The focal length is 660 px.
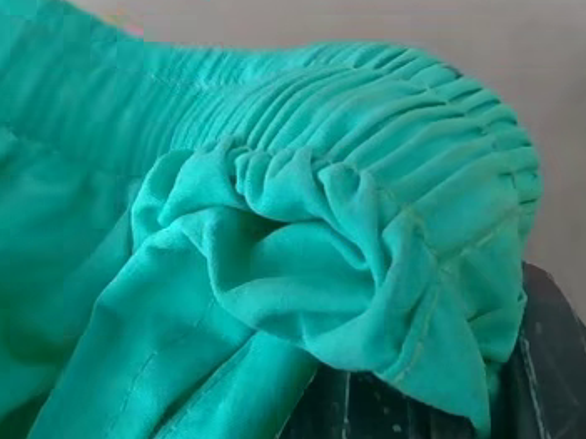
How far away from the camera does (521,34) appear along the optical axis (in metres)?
0.216

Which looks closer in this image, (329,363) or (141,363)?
(329,363)

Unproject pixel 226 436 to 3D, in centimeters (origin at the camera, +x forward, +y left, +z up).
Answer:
(7.4, 0.7, -2.4)

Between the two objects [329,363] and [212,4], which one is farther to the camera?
[212,4]

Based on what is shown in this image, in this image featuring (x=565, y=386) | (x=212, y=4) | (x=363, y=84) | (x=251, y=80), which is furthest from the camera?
(x=212, y=4)

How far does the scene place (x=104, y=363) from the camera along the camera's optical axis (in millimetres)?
91

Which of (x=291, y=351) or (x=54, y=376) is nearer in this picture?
(x=291, y=351)

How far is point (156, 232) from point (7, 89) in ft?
0.159

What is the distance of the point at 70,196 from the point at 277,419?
6.3cm

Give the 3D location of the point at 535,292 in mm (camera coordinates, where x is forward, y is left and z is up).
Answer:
(72, -27, -8)

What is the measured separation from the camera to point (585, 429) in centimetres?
5.7

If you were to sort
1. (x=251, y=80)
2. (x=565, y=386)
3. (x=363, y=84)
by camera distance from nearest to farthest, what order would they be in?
(x=565, y=386)
(x=363, y=84)
(x=251, y=80)

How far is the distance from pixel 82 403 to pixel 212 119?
0.158 feet

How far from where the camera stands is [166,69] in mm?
127

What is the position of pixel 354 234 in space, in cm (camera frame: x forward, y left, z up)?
(6.6, -0.6, -0.1)

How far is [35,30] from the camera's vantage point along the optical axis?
0.420 feet

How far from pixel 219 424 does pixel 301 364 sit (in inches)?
0.46

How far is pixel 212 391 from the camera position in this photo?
0.079 m

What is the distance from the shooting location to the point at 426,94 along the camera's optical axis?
0.084m

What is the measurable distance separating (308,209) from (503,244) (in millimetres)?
21

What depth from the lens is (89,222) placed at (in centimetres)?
11.5

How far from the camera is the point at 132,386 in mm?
87

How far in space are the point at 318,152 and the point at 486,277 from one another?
0.024 m
